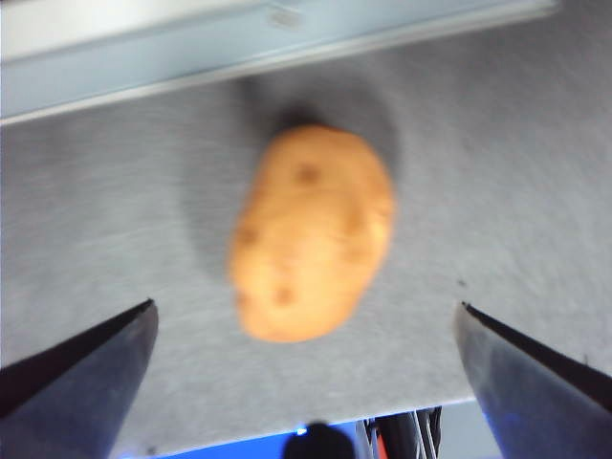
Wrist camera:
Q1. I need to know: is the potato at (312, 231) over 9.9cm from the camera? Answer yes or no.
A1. Yes.

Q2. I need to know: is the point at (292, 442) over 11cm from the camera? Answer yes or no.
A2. Yes.

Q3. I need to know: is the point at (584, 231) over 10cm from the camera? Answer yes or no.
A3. Yes.

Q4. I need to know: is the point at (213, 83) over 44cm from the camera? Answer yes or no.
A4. No.

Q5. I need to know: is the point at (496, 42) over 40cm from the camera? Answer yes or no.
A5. No.

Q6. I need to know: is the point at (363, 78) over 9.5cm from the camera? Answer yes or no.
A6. Yes.

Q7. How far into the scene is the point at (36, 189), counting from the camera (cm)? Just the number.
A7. 22.2

